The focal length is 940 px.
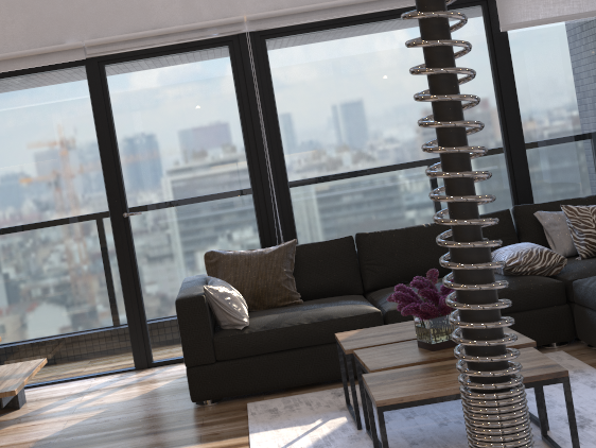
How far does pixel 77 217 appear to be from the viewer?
6.05m

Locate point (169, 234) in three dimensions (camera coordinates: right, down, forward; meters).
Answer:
(-0.84, 0.07, 6.12)

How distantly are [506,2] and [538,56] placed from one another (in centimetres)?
42

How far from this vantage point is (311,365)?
491 centimetres

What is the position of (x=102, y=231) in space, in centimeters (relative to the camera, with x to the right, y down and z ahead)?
(-127, 5, 607)

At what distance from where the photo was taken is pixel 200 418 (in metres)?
4.68

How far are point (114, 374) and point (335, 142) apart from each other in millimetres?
2088

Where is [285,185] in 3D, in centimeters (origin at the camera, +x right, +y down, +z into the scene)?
(-8, -25, 614)

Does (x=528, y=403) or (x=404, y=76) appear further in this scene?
(x=404, y=76)

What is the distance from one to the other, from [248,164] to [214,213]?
0.39 metres

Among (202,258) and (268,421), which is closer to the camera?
(268,421)

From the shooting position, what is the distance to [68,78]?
6.00 m

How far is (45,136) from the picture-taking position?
6009 mm

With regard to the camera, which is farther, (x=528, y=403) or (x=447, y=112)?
(x=528, y=403)

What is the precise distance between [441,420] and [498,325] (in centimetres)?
381

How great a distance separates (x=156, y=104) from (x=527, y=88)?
2439 millimetres

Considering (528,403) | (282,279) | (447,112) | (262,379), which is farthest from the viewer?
(282,279)

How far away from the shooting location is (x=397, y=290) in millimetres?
3841

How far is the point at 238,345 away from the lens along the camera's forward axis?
4868mm

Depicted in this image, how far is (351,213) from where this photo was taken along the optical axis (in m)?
6.20

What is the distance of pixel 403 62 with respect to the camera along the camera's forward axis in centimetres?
616

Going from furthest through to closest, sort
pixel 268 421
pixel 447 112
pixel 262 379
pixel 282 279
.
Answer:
1. pixel 282 279
2. pixel 262 379
3. pixel 268 421
4. pixel 447 112

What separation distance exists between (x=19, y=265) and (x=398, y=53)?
9.29 ft
